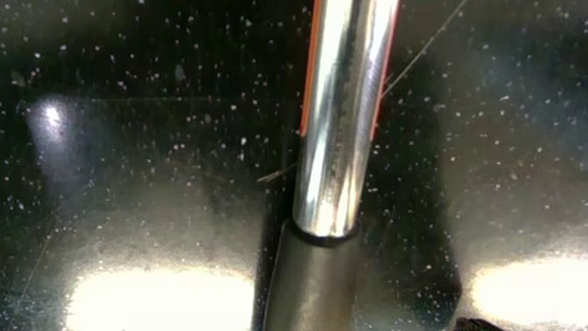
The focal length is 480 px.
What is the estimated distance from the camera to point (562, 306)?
105 mm

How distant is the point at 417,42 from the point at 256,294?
53 mm

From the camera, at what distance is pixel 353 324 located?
0.326 ft

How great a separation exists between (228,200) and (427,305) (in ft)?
0.156

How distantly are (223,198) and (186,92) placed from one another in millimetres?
20

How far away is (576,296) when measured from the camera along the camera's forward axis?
0.342 feet

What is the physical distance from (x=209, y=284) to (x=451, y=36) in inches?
2.28

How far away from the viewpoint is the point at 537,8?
0.073 m

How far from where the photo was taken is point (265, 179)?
0.261 ft

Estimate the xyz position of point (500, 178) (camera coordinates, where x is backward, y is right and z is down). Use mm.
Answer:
(-87, 34, 2)

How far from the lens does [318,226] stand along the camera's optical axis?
7.8 centimetres

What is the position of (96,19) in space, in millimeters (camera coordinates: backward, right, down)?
(-64, -27, -20)

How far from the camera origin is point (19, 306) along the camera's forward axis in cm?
8.5

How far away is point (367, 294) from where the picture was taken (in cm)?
9.6

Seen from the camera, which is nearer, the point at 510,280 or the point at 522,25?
the point at 522,25

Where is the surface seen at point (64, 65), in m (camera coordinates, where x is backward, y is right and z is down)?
(-0.066, -0.033, -0.014)

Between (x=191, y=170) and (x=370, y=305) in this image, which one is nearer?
(x=191, y=170)

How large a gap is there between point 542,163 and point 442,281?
1.11 inches

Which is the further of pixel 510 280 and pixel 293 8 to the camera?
pixel 510 280

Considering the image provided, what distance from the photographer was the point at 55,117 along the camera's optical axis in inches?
2.72
